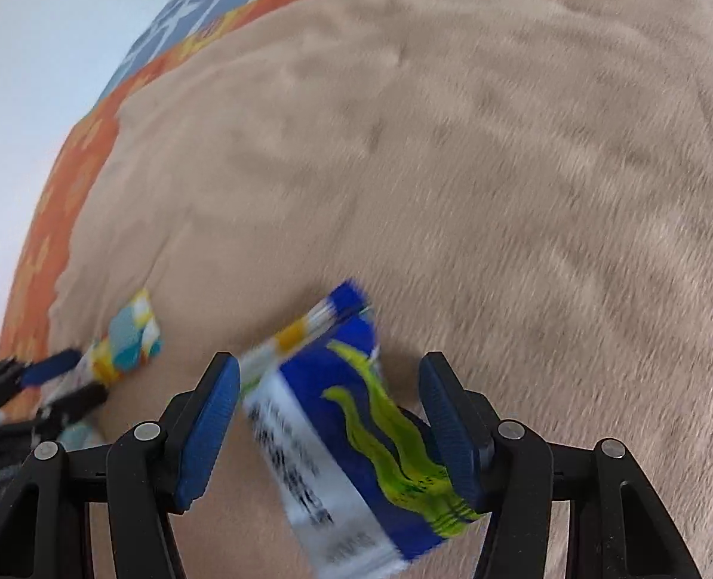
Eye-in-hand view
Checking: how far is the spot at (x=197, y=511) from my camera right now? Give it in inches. about 5.8 inches
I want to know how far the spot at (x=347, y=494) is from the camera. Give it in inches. about 3.7 inches
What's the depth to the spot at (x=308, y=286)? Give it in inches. about 6.1 inches
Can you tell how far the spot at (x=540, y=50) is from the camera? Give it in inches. about 5.3 inches
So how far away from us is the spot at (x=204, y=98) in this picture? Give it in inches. about 9.5 inches
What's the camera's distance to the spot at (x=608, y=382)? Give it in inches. about 3.8 inches
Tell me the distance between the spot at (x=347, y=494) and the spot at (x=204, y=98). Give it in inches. about 11.0 inches
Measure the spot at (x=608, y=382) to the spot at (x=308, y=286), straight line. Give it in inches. about 4.8 inches
